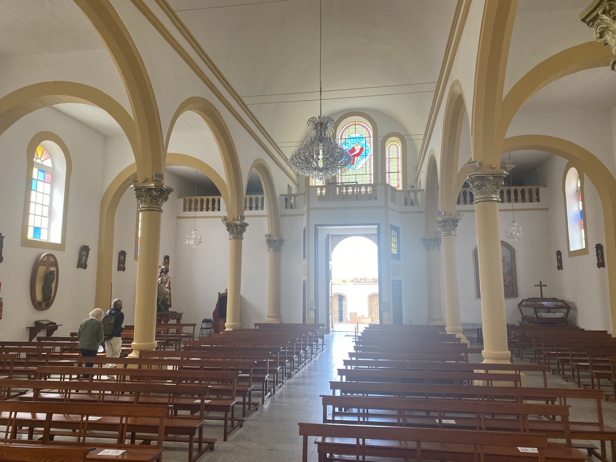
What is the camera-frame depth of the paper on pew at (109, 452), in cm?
353.9
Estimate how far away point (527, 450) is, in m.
3.61
